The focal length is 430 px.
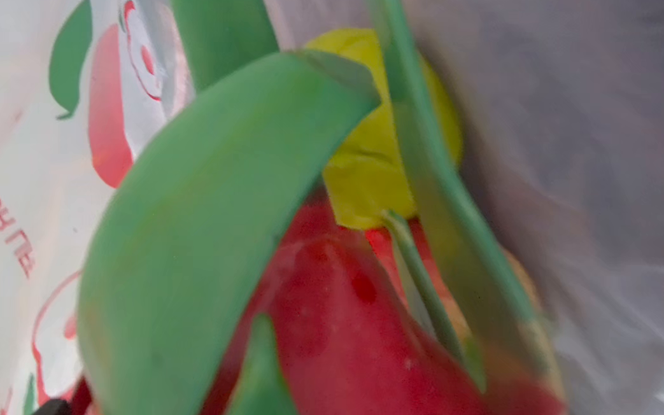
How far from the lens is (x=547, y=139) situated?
0.139 metres

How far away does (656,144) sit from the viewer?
0.122 meters

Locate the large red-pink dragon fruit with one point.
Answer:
[358, 376]

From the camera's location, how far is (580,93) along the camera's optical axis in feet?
0.421

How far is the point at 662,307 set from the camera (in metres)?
0.135

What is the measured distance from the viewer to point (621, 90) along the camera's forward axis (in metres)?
0.122

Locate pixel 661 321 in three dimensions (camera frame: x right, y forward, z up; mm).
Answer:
(89, 136, -29)

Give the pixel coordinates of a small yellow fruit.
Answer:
(364, 165)

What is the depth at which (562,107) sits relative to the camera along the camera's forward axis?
13.3cm

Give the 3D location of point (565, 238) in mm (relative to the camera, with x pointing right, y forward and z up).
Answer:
(70, 147, -8)

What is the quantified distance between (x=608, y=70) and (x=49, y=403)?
0.153 m

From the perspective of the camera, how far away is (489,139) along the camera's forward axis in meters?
0.151

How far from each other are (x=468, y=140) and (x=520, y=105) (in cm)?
2.1

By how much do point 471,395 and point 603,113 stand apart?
8.7 centimetres

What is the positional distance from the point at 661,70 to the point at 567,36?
0.022 meters

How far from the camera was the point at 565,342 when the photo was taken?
0.158 m
